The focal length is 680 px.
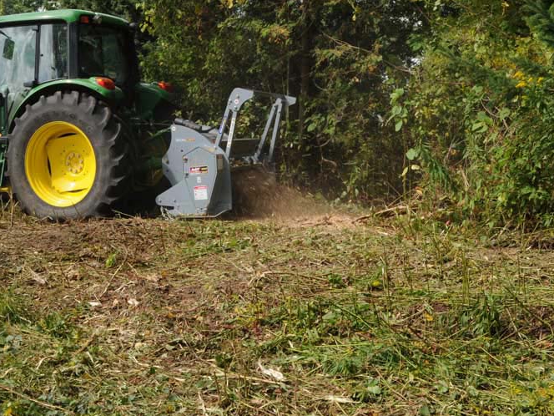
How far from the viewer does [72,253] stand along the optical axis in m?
5.35

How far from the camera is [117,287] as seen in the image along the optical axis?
4492 mm

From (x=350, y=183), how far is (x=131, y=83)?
2.93 meters

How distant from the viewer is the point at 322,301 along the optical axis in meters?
3.89

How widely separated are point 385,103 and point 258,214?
2.49 meters

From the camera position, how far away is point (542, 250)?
210 inches

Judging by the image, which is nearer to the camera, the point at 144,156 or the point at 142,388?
the point at 142,388

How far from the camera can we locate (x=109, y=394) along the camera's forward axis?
297cm

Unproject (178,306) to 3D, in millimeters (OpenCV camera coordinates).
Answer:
(-590, 584, 4086)

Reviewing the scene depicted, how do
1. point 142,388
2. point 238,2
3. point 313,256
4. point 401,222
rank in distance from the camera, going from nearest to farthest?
1. point 142,388
2. point 313,256
3. point 401,222
4. point 238,2

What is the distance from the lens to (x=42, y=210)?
7.11 metres

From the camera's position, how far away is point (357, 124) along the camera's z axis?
8966mm

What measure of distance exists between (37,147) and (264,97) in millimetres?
3933

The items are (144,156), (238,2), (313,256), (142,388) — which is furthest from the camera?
(238,2)

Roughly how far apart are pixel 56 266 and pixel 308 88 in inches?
220

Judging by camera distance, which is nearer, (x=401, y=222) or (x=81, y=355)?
(x=81, y=355)

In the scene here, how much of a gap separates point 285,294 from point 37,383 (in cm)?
160

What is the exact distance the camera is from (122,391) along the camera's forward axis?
118 inches

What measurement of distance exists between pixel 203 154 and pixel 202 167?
141 millimetres

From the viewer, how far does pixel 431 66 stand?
7.36 m

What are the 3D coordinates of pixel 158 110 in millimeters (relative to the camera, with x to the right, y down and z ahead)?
(-1422, -1162, 8099)

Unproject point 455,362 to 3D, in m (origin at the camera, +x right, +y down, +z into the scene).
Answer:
(0.82, 0.71, 3.18)

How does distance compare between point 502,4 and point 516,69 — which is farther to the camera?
point 502,4
